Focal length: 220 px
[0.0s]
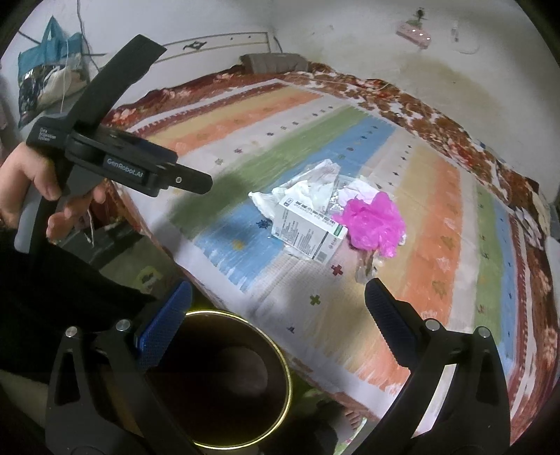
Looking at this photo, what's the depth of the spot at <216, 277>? Roughly 31.8cm
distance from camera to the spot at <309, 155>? Roughly 51.6cm
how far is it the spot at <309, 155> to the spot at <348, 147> Roughly 13.3cm
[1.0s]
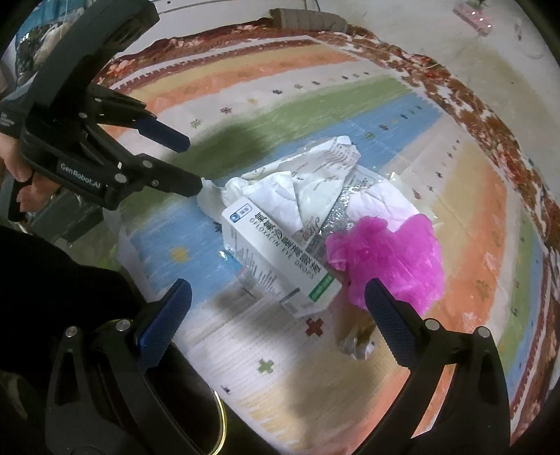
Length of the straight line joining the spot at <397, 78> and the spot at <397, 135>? Roughly 40.2cm
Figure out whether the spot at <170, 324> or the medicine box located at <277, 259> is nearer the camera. The spot at <170, 324>
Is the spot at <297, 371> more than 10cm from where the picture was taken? Yes
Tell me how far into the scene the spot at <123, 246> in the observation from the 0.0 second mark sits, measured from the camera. Roughly 85.0cm
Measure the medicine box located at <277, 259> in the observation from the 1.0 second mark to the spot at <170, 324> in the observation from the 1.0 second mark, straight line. Roughly 8.2cm
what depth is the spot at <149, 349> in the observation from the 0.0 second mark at Roughly 6.0cm
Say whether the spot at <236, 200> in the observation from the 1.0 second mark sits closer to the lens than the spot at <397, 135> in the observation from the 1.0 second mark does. Yes
